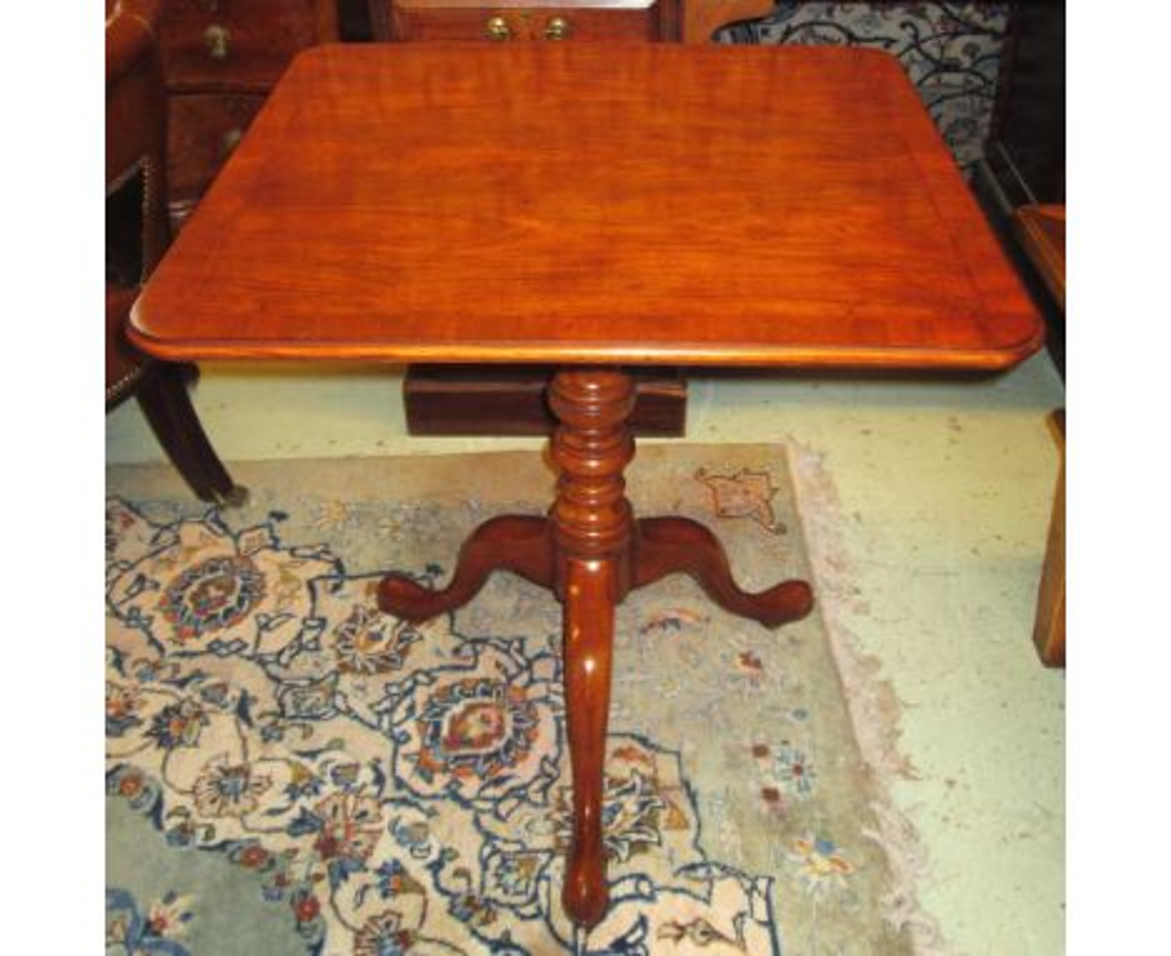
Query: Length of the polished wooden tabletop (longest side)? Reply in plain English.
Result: At its longest, the polished wooden tabletop measures roughly 0.79 metres.
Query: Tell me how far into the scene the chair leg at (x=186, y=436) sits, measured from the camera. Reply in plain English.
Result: In camera coordinates, the chair leg at (x=186, y=436) has a depth of 2.28 metres.
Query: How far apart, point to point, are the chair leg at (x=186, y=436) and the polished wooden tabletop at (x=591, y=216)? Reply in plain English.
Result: The Euclidean distance from the chair leg at (x=186, y=436) to the polished wooden tabletop at (x=591, y=216) measures 0.91 metres.
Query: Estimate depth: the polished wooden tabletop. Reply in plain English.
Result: The range from the camera to the polished wooden tabletop is 1.60 metres.
